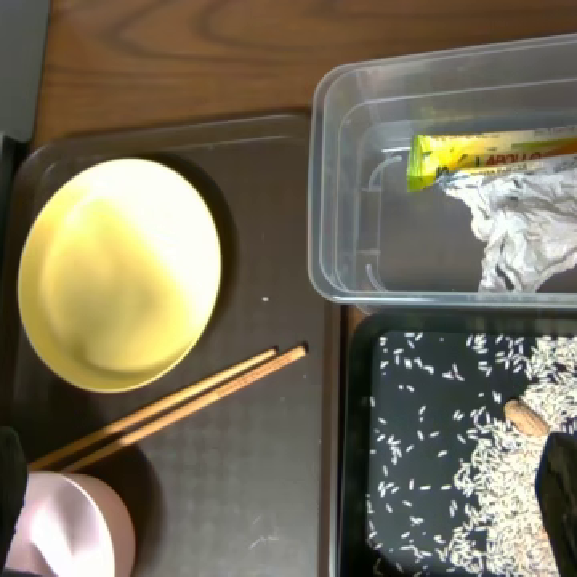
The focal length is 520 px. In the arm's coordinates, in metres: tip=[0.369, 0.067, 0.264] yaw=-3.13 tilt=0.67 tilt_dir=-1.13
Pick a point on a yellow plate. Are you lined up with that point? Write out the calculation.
Yellow plate: at (121, 266)
Spot straight below the gripper: (402, 406)
Gap right in the picture: about -0.219 m
Gap up in the picture: about 0.108 m
Picture right, in the arm's axes = (cos(yaw), sin(yaw)) = (cos(-3.13), sin(-3.13)) = (-1.000, -0.012)
Picture up, in the arm's axes = (-sin(yaw), cos(yaw)) = (0.012, -1.000)
Move = gap right * picture right + gap up * picture up = -0.219 * (-1.000, -0.012) + 0.108 * (0.012, -1.000) = (0.220, -0.105) m
New position = tip + move = (0.369, 0.067) + (0.220, -0.105) = (0.589, -0.038) m
Distance to move = sqrt(0.220^2 + (-0.105)^2) = 0.244 m
Lined up (within 0.02 m)? 0.244 >= 0.02, so no
